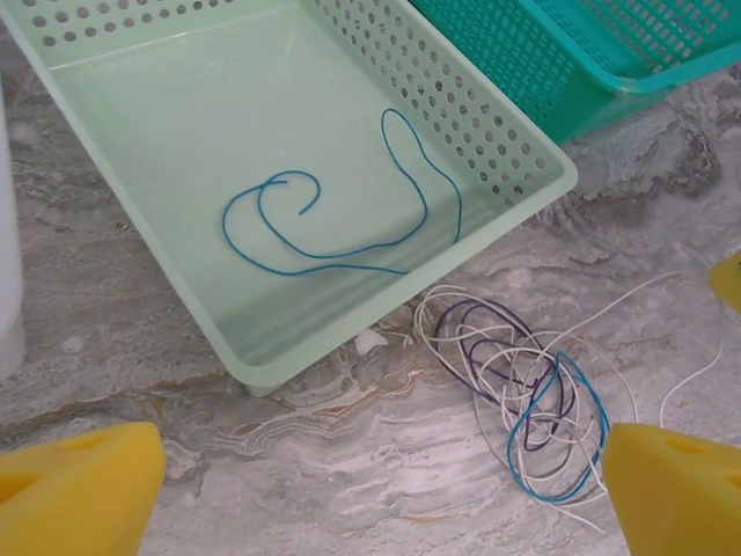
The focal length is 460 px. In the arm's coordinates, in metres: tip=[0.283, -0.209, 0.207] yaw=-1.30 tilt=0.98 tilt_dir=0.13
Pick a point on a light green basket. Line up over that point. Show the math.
Light green basket: pixel (191, 101)
Going straight down, the gripper lands at: (314, 504)
Gap right in the picture ≈ -0.121 m
Gap up in the picture ≈ 0.288 m
Picture right, in the arm's axes = (cos(yaw), sin(yaw)) = (cos(-1.30), sin(-1.30)) = (0.267, -0.964)
Picture up, in the arm's axes = (-sin(yaw), cos(yaw)) = (0.964, 0.267)
Move = gap right * picture right + gap up * picture up = -0.121 * (0.267, -0.964) + 0.288 * (0.964, 0.267) = (0.245, 0.194) m
Goal = tip + move = (0.283, -0.209) + (0.245, 0.194) = (0.528, -0.015) m
Distance to move = sqrt(0.245^2 + 0.194^2) = 0.313 m
Lined up before moving (within 0.02 m)? 0.313 >= 0.02, so no
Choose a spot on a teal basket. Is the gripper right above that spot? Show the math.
Teal basket: pixel (582, 64)
Going straight down, the gripper lands at: (314, 504)
Gap right in the picture ≈ 0.162 m
Gap up in the picture ≈ 0.276 m
Picture right, in the arm's axes = (cos(yaw), sin(yaw)) = (cos(-1.30), sin(-1.30)) = (0.267, -0.964)
Picture up, in the arm's axes = (-sin(yaw), cos(yaw)) = (0.964, 0.267)
Move = gap right * picture right + gap up * picture up = 0.162 * (0.267, -0.964) + 0.276 * (0.964, 0.267) = (0.309, -0.082) m
Goal = tip + move = (0.283, -0.209) + (0.309, -0.082) = (0.592, -0.291) m
Distance to move = sqrt(0.309^2 + (-0.082)^2) = 0.320 m
Lined up (within 0.02 m)? 0.320 >= 0.02, so no
